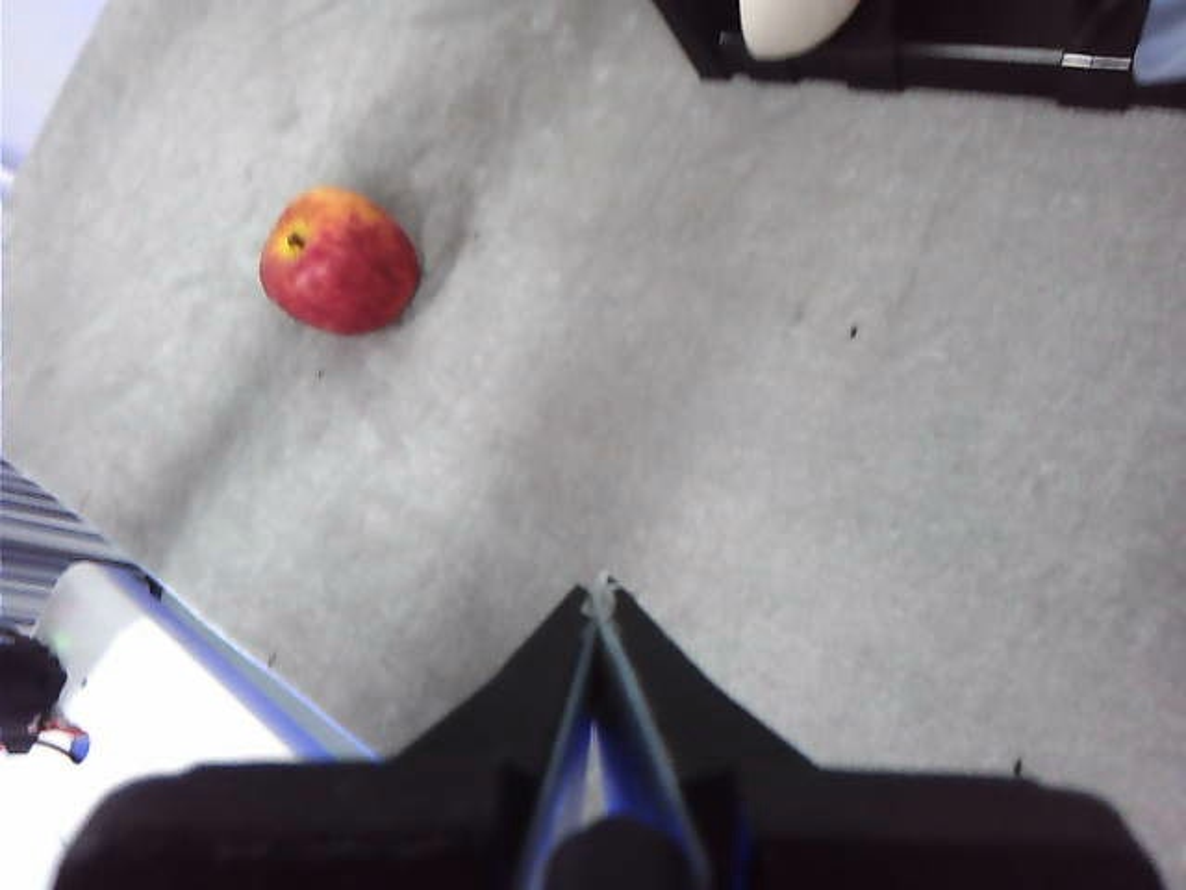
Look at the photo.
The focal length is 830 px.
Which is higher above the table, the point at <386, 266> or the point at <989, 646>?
the point at <386, 266>
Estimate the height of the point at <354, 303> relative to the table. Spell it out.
four centimetres
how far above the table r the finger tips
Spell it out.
twenty centimetres
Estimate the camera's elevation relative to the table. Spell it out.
thirty-two centimetres
